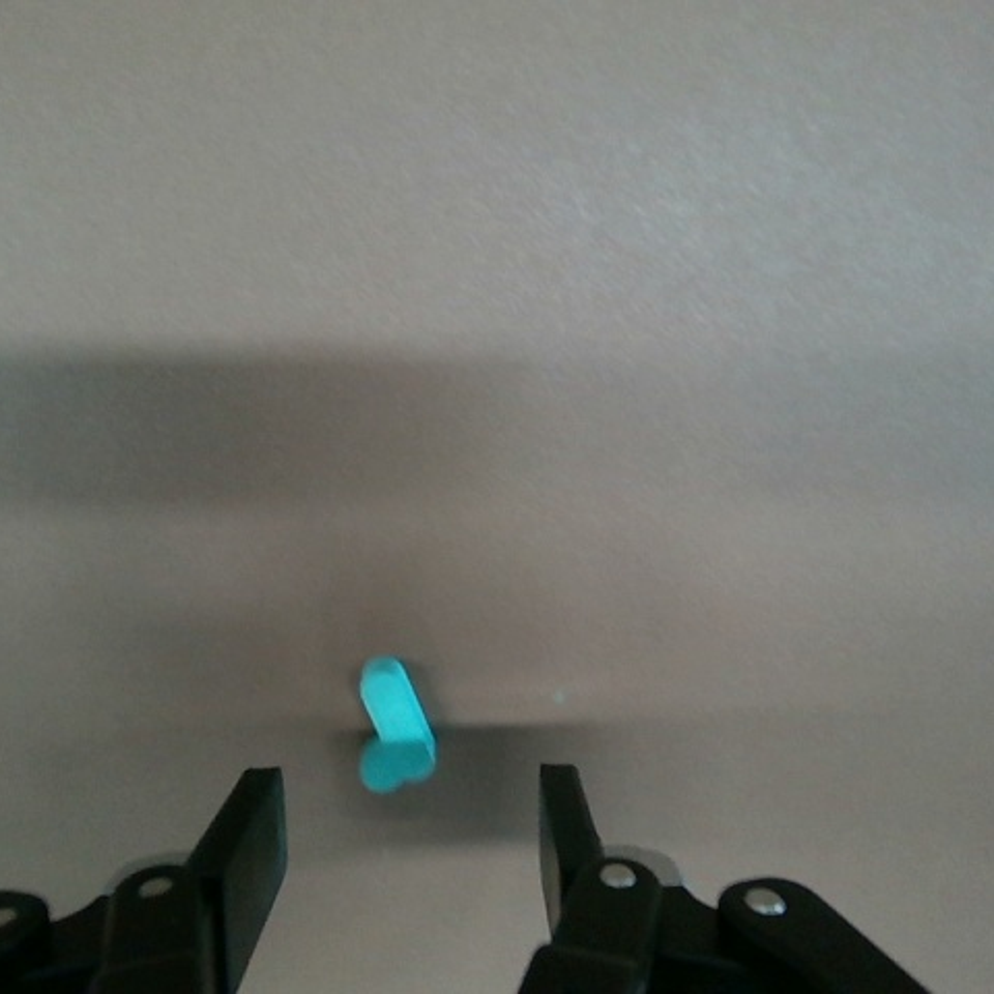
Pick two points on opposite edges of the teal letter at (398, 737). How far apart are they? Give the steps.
Real size ≈ 2.7 cm
Endpoints: (398, 659), (398, 787)
Size in the image = 787 - 659 = 128 px
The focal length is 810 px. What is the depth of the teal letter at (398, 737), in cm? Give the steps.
Depth = focal length * real size / size in the image = 810 * 2.7 / 128 = 17.1 cm
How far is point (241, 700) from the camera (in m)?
0.17
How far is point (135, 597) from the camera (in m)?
0.16
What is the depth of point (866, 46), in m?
0.14
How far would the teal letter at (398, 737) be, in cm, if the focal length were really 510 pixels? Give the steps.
Depth = focal length * real size / size in the image = 510 * 2.7 / 128 = 10.8 cm
